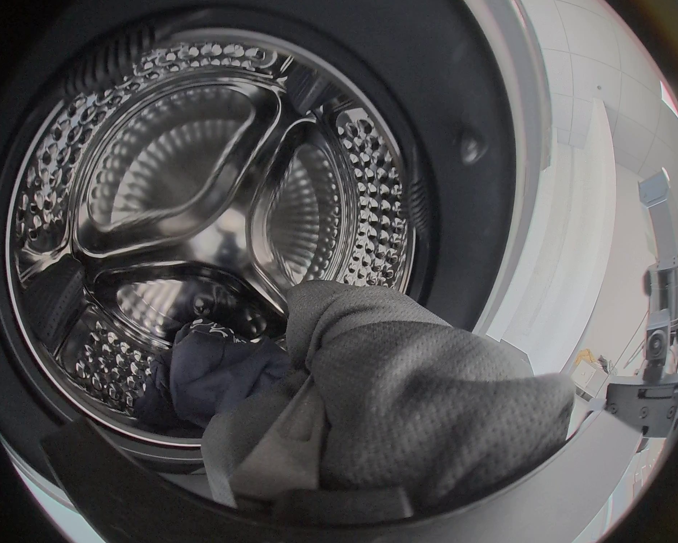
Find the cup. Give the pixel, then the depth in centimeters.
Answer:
I don't see any cup in this image.
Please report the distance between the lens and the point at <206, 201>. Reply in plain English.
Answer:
Close to 21.3 cm.
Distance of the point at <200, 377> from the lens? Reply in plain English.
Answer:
17.1 cm, roughly.
